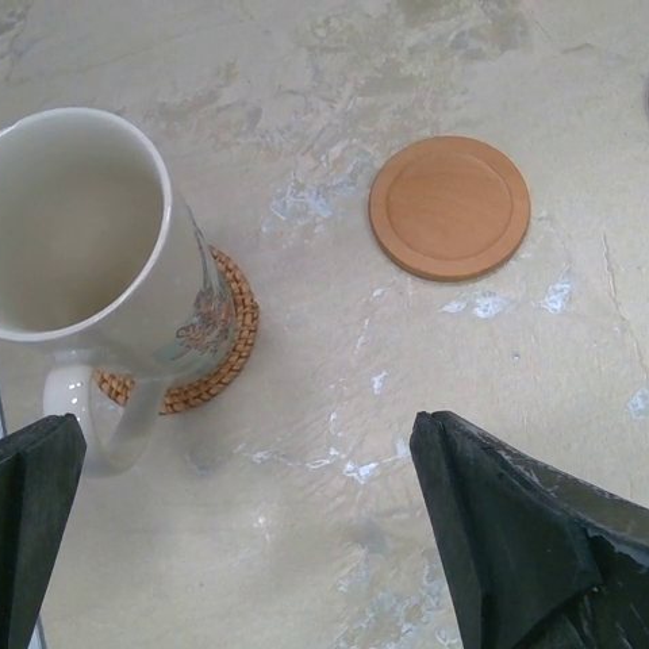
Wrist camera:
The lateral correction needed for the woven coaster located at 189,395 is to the left.
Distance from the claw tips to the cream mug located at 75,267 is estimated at 17.7 cm.
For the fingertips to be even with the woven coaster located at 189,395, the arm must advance 11.3 cm.
